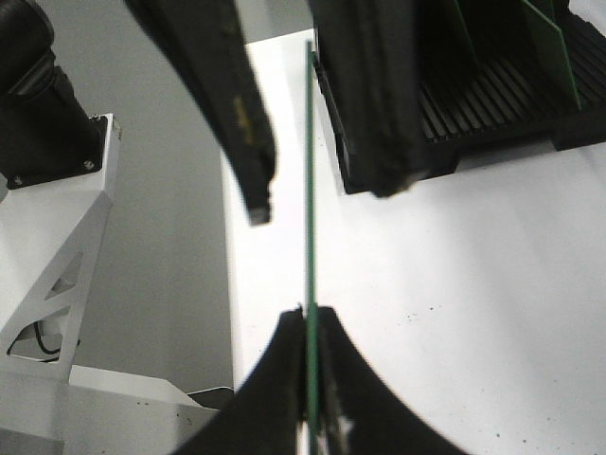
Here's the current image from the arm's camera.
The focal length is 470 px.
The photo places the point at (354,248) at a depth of 36.2 centimetres.
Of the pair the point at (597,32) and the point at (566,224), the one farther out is the point at (597,32).
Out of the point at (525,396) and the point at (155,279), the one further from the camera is the point at (155,279).
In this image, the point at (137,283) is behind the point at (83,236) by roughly 73.2 centimetres.
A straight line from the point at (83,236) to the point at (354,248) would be 24.7 centimetres long.
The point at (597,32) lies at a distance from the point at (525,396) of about 33.7 centimetres.
